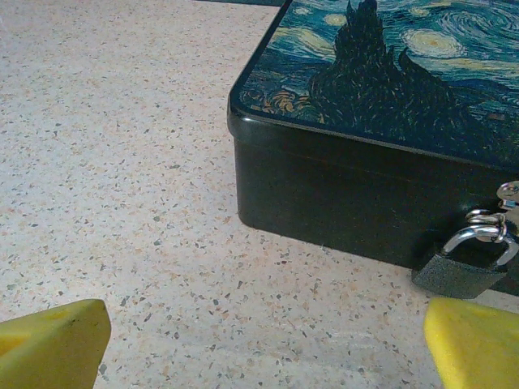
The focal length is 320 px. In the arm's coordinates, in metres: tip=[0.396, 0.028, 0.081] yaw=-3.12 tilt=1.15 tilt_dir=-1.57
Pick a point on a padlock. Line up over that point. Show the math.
Padlock: pixel (449, 277)
Going straight down, the gripper lands at: (259, 368)
Offset right in the picture ~ 0.092 m
Offset up in the picture ~ 0.035 m
Picture right, in the arm's axes = (cos(yaw), sin(yaw)) = (cos(-3.12), sin(-3.12)) = (-1.000, -0.022)
Picture up, in the arm's axes = (-sin(yaw), cos(yaw)) = (0.022, -1.000)
Move = offset right * picture right + offset up * picture up = 0.092 * (-1.000, -0.022) + 0.035 * (0.022, -1.000) = (-0.091, -0.037) m
New position = tip + move = (0.396, 0.028) + (-0.091, -0.037) = (0.305, -0.009) m
Length of the move = sqrt((-0.091)**2 + (-0.037)**2) = 0.098 m
Lined up before the move (within 0.02 m)? 0.098 >= 0.02, so no
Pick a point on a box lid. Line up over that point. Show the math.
Box lid: pixel (417, 76)
Going straight down, the gripper lands at: (259, 368)
Offset right in the picture ~ 0.071 m
Offset up in the picture ~ 0.103 m
Picture right, in the arm's axes = (cos(yaw), sin(yaw)) = (cos(-3.12), sin(-3.12)) = (-1.000, -0.022)
Picture up, in the arm's axes = (-sin(yaw), cos(yaw)) = (0.022, -1.000)
Move = offset right * picture right + offset up * picture up = 0.071 * (-1.000, -0.022) + 0.103 * (0.022, -1.000) = (-0.069, -0.105) m
New position = tip + move = (0.396, 0.028) + (-0.069, -0.105) = (0.327, -0.077) m
Length of the move = sqrt((-0.069)**2 + (-0.105)**2) = 0.126 m
Lined up before the move (within 0.02 m)? 0.126 >= 0.02, so no
